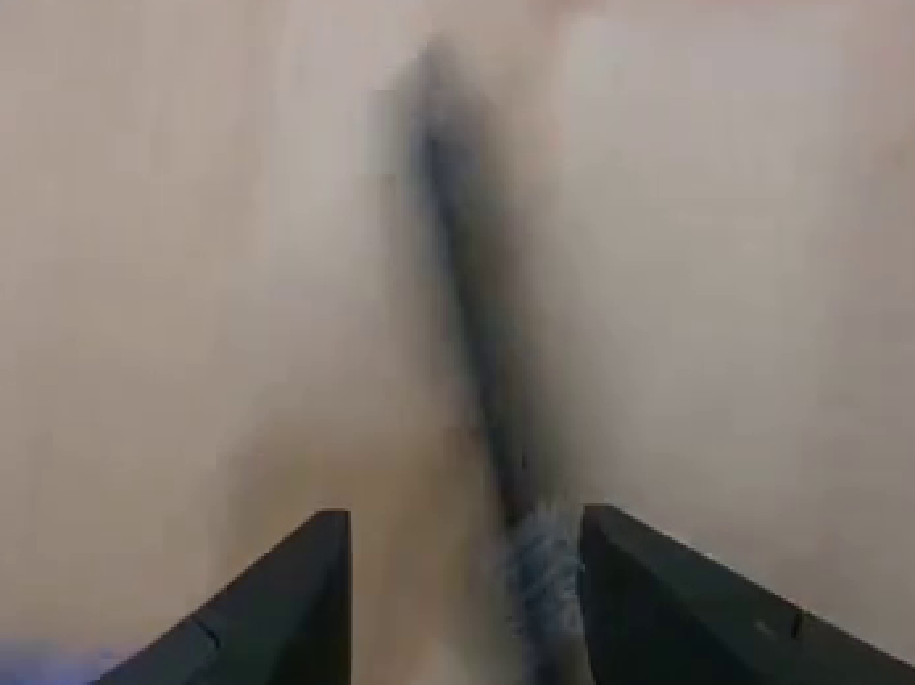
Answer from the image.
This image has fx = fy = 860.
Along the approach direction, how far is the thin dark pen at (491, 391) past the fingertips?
0.017 meters
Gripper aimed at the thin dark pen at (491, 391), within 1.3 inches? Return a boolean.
true
